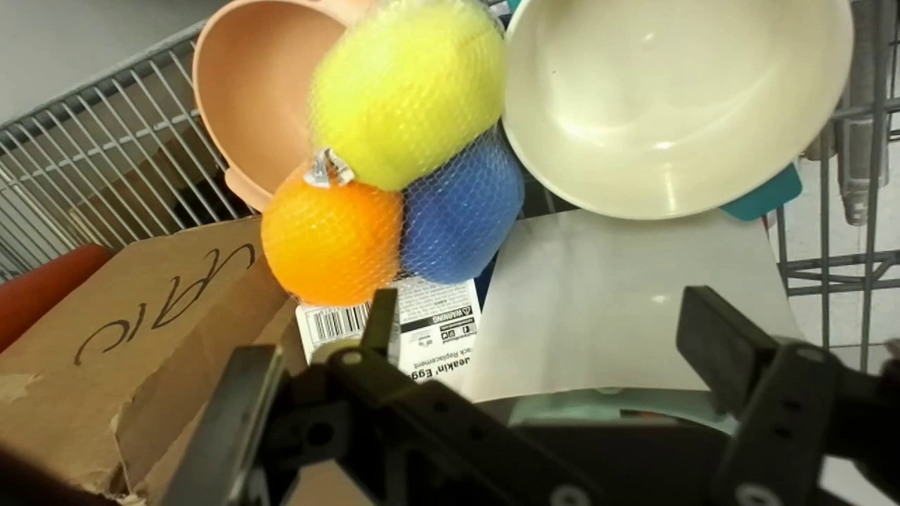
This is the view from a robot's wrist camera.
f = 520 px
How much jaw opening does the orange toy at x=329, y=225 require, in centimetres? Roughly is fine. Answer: 6 centimetres
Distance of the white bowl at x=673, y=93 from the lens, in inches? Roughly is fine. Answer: The white bowl at x=673, y=93 sits about 9 inches away.
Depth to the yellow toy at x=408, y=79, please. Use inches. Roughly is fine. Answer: About 7 inches from the camera.
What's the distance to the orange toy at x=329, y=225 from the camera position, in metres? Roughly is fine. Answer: It's 0.22 metres away.
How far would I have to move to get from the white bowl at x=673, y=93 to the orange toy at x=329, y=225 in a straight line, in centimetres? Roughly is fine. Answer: 16 centimetres
